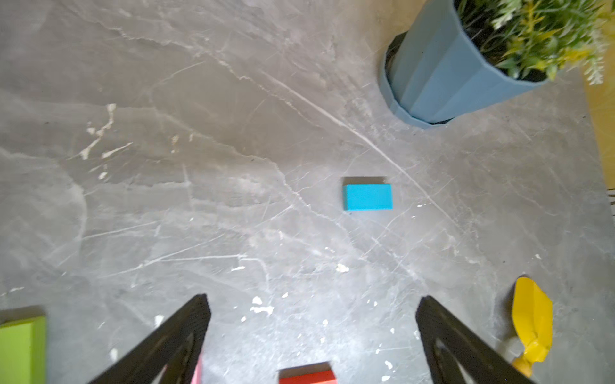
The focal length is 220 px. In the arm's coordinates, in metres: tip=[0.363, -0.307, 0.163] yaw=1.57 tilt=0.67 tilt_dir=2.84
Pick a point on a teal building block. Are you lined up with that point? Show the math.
Teal building block: pixel (367, 197)
Spot straight below the gripper: (278, 256)
Error right in the picture ≈ 0.105 m
Error up in the picture ≈ 0.063 m
Picture right, in the arm's axes = (cos(yaw), sin(yaw)) = (cos(1.57), sin(1.57)) = (0.001, 1.000)
Picture up, in the arm's axes = (-sin(yaw), cos(yaw)) = (-1.000, 0.001)
Move = error right × picture right + error up × picture up = 0.105 × (0.001, 1.000) + 0.063 × (-1.000, 0.001) = (-0.063, 0.105) m
Goal = tip + move = (0.363, -0.307) + (-0.063, 0.105) = (0.300, -0.202) m
Length of the move = √((-0.063)² + 0.105²) = 0.122 m
Lined up (within 0.02 m)? 0.122 ≥ 0.02, so no
